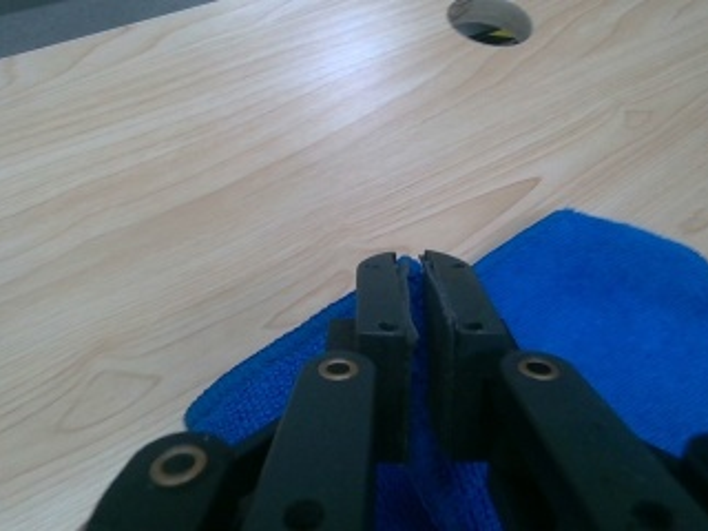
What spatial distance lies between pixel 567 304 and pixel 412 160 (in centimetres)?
8.8

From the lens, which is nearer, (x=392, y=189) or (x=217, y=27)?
(x=392, y=189)

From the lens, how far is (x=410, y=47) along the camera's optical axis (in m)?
0.25

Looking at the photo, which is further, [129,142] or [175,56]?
[175,56]

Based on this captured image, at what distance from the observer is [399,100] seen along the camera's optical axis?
0.759 ft

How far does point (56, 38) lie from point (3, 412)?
1.30 meters

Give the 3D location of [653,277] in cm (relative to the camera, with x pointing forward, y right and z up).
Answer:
(17.6, 11.2, -0.5)

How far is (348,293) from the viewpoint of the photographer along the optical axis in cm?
17.2

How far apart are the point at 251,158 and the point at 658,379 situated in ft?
0.57

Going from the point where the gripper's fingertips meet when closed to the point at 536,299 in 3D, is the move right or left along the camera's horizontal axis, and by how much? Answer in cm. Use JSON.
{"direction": "right", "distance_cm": 5.5}

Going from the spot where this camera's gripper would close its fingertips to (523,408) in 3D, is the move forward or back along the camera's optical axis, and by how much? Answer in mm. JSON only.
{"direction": "back", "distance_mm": 51}

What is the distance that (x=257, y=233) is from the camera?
0.611 ft

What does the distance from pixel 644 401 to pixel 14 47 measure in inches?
55.54

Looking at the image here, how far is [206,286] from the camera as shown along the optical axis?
0.17 m

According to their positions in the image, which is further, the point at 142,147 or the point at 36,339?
the point at 142,147

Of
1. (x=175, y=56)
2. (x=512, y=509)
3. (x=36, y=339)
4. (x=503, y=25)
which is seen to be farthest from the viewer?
(x=503, y=25)

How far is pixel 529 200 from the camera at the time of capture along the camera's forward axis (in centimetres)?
20.3

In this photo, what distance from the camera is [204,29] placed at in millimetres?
252

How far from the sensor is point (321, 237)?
187mm

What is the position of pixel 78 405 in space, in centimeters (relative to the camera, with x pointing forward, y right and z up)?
(14.9, -8.5, -4.4)

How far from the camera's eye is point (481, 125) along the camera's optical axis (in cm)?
22.5

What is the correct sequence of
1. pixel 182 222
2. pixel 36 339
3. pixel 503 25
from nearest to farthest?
pixel 36 339, pixel 182 222, pixel 503 25

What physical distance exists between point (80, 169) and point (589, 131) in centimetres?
22.9

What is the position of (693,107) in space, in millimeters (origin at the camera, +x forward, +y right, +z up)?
(243, 175, 82)

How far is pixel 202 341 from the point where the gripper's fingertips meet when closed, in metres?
0.08

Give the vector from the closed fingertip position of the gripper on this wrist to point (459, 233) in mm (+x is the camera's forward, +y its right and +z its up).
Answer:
(78, 31, 20)

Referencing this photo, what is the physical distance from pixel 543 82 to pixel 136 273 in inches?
8.41
